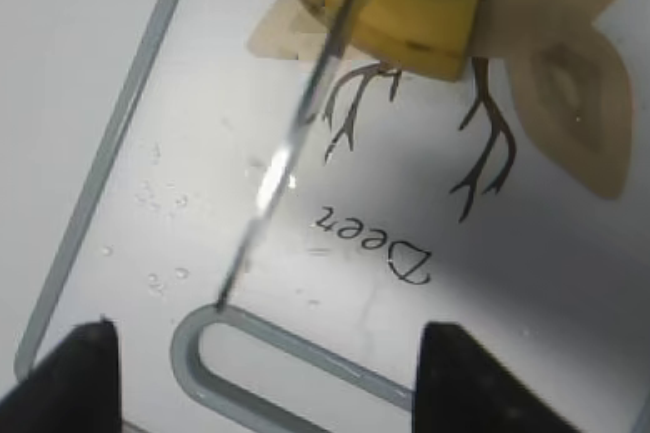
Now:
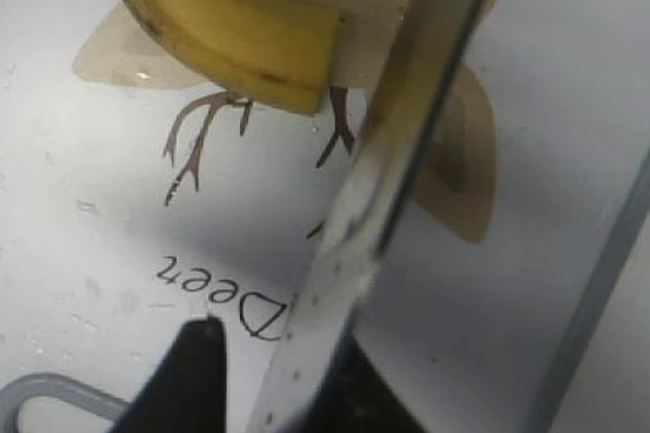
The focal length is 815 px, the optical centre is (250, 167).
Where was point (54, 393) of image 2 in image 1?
[230, 322]
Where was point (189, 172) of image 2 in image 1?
[344, 134]
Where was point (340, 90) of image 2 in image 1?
[482, 60]
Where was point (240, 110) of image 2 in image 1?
[390, 80]
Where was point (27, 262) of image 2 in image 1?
[207, 209]
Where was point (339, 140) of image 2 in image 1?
[481, 106]
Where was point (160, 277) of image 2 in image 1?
[319, 225]
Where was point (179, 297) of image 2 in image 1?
[335, 243]
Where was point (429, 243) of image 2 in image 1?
[565, 201]
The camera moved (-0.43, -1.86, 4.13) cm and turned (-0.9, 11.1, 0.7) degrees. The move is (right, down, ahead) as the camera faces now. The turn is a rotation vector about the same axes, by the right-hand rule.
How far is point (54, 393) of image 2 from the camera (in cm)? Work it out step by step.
Same point in image 1: (230, 322)
Lens distortion: small
Corrected for the turn = (230, 322) rotated by (0.9, -11.1, -0.7) degrees = (71, 313)
Disparity in y = 313 - 393 = -80 px
Pixels from centre = 313 - 167 = 146 px
Depth = (focal length * move down - pixels from centre * move ahead) / disparity = (815 * (-1.86) - 146 * 4.13) / (-80) = (-1515.9 - 602.98) / (-80) = -2118.88 / (-80) = 26.5 cm
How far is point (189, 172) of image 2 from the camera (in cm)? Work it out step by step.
Same point in image 1: (344, 134)
Lens distortion: small
Corrected for the turn = (344, 134) rotated by (0.9, -11.1, -0.7) degrees = (185, 121)
Disparity in y = 121 - 172 = -51 px
Pixels from centre = 121 - 167 = -46 px
Depth = (focal length * move down - pixels from centre * move ahead) / disparity = (815 * (-1.86) - (-46) * 4.13) / (-51) = (-1515.9 - (-189.98)) / (-51) = -1325.92 / (-51) = 26.0 cm
